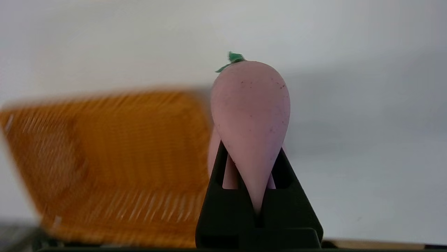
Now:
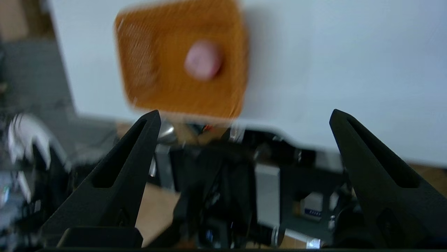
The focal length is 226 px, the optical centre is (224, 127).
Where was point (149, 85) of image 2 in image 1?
[76, 188]
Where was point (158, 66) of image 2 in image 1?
[84, 157]
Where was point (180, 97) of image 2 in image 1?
[128, 201]
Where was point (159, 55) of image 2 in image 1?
[84, 143]
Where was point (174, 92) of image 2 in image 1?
[116, 189]
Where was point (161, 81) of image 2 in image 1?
[92, 176]
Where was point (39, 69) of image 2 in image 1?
out of view
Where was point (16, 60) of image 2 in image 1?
out of view
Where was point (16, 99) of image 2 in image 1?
out of view
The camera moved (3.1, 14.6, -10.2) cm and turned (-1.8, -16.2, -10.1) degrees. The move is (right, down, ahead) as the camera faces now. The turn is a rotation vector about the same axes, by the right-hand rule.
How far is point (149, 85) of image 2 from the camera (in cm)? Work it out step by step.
Same point in image 1: (76, 188)
Lens distortion: small
With the camera's turn undone = (76, 188) rotated by (1.8, 16.2, 10.1) degrees = (149, 155)
Shift in y = 155 − 85 = 70 px
Pixels from centre = 155 − 127 = 28 px
Depth = (focal length × move down − pixels from centre × move ahead) / shift = (226 × 14.6 − 28 × (-10.2)) / 70 = (3299.6 − (-285.6)) / 70 = 3585.2 / 70 = 51.2 cm
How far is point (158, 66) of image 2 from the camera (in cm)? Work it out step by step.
Same point in image 1: (84, 157)
Lens distortion: small
With the camera's turn undone = (84, 157) rotated by (1.8, 16.2, 10.1) degrees = (159, 130)
Shift in y = 130 − 66 = 64 px
Pixels from centre = 130 − 127 = 3 px
Depth = (focal length × move down − pixels from centre × move ahead) / shift = (226 × 14.6 − 3 × (-10.2)) / 64 = (3299.6 − (-30.6)) / 64 = 3330.2 / 64 = 52.0 cm
